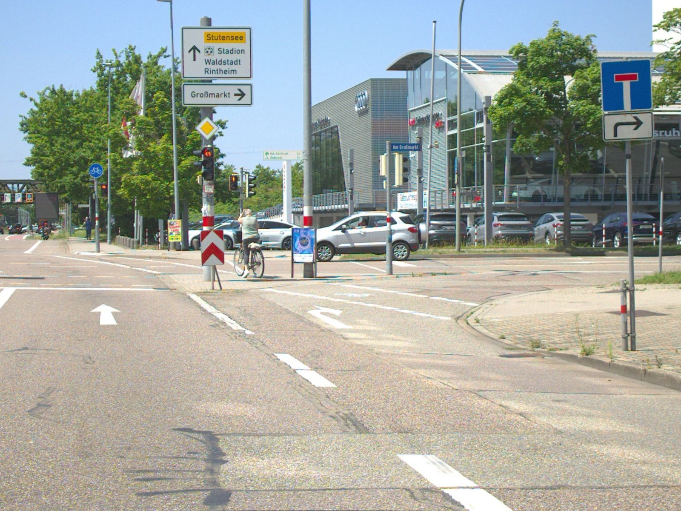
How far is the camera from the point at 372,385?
1383 cm

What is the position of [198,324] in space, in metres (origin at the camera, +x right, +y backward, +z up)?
(-2.08, -21.26, -0.99)

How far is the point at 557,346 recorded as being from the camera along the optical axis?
18.8 metres

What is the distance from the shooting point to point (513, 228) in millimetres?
58126

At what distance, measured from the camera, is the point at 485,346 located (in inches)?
758

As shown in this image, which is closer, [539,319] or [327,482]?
[327,482]

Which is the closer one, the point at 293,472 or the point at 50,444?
the point at 293,472

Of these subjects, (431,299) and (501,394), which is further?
(431,299)

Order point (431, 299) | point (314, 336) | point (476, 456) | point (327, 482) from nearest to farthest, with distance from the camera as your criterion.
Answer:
1. point (327, 482)
2. point (476, 456)
3. point (314, 336)
4. point (431, 299)

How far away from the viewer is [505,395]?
13359 millimetres

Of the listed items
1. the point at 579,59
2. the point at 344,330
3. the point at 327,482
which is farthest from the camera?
the point at 579,59

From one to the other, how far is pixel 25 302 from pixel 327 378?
12670 mm

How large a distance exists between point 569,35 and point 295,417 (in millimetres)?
41914

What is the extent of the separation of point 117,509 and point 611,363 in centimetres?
994

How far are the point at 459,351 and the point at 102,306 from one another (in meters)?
8.60

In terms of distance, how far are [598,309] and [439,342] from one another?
5179 mm

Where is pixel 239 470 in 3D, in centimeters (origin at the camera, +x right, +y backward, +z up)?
(-64, -922, -135)

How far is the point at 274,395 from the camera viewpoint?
12.8m

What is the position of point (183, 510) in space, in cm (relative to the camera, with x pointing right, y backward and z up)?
(-84, -779, -135)

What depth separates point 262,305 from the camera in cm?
2577

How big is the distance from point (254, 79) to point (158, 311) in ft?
40.3

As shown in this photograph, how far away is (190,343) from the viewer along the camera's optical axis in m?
18.1

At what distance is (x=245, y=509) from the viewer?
7827 mm
